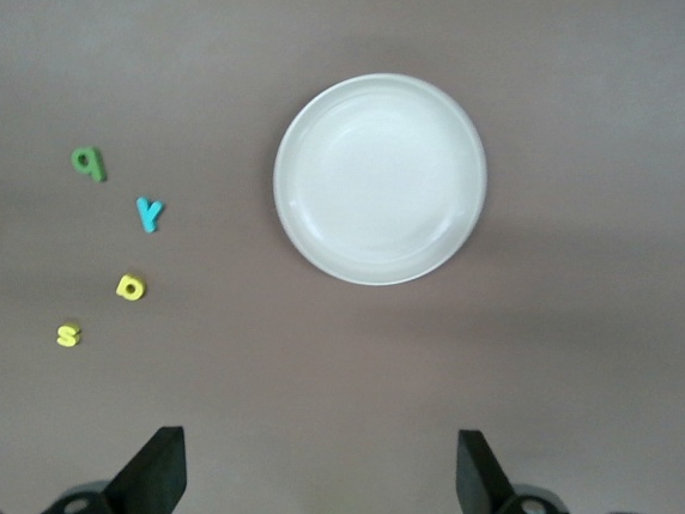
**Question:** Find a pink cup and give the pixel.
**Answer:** I can't find the pink cup in this picture.

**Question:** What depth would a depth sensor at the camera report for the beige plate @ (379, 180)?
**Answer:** 46 centimetres

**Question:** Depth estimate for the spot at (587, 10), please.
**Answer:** 42 centimetres

